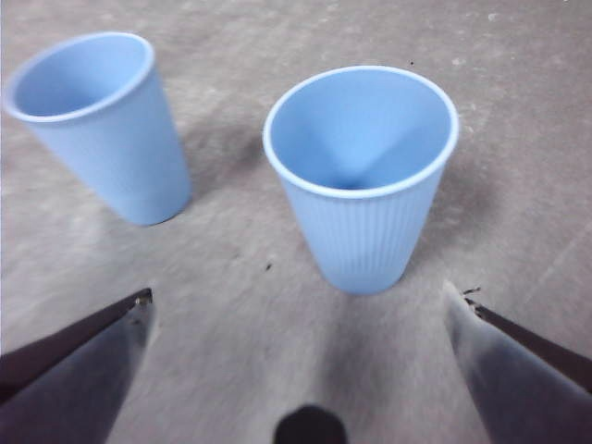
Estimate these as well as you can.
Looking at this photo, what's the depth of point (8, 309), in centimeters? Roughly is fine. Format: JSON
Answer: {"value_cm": 27}
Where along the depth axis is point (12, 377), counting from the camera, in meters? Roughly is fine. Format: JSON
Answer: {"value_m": 0.08}
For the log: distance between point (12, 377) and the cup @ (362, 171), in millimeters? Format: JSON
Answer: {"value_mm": 202}
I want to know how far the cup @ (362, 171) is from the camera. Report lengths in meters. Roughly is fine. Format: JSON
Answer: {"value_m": 0.25}
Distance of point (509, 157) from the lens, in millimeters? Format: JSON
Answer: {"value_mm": 292}
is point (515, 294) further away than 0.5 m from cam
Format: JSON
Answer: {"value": false}
